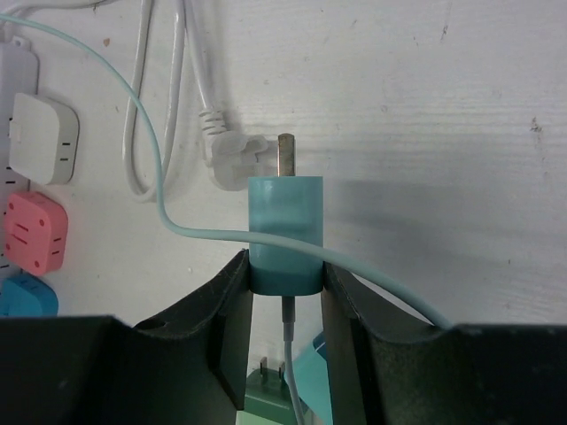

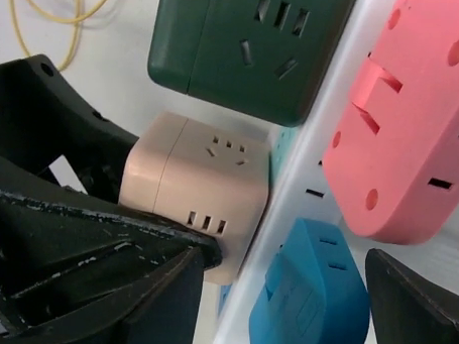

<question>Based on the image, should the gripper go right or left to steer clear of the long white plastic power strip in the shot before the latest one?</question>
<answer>Right.</answer>
